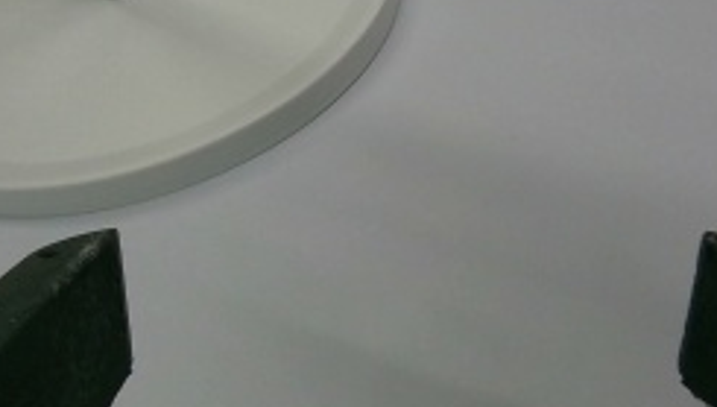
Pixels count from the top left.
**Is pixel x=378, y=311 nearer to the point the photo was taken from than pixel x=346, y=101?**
Yep

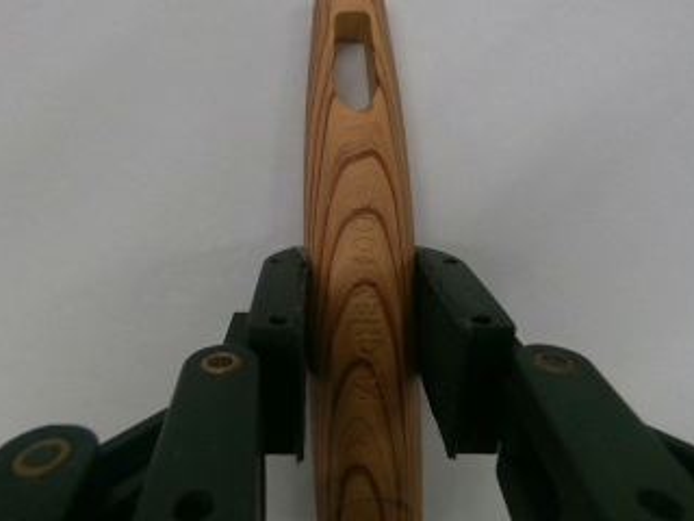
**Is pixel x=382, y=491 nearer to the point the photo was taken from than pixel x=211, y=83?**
Yep

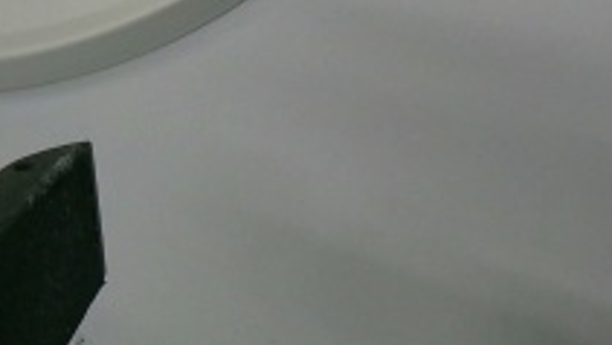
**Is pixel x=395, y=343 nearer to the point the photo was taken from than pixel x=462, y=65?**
Yep

